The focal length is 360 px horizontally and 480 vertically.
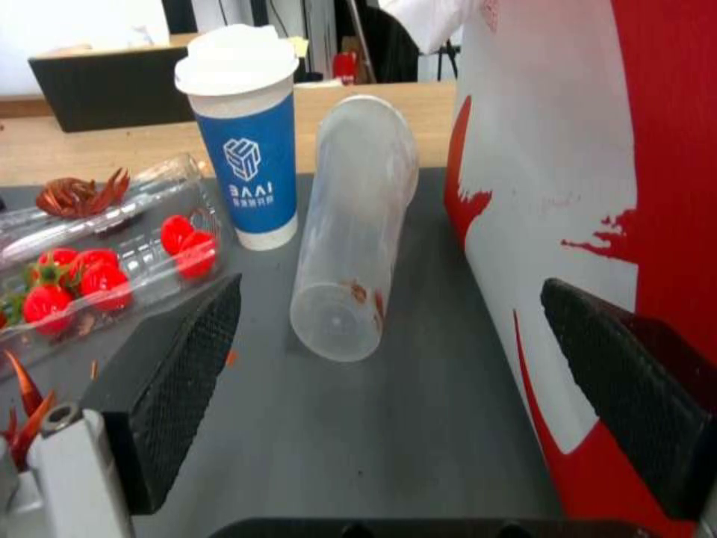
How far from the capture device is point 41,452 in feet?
0.202

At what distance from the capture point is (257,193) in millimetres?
316

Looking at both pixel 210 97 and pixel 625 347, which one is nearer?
pixel 625 347

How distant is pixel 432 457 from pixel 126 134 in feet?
1.981

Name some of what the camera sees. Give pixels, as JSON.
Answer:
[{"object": "clear plastic cup", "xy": [358, 225]}, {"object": "blue white-lidded paper cup", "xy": [243, 142]}]

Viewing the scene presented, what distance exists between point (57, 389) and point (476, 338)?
0.325 metres

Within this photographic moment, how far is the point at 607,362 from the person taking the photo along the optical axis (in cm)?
9.1

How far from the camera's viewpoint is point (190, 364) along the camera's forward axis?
0.089m

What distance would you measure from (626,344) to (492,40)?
180 millimetres

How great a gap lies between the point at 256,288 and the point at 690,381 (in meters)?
0.316

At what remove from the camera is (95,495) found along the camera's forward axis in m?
0.061

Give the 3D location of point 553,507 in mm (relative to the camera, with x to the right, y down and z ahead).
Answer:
(106, 97, 196)

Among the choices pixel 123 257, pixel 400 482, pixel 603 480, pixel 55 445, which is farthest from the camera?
pixel 123 257

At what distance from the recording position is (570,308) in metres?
0.107

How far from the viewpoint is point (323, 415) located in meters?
0.253

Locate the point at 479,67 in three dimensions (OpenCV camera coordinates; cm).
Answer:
(8.1, -10.2, 24.0)

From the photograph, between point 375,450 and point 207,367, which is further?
point 375,450

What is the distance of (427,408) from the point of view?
24.9 centimetres
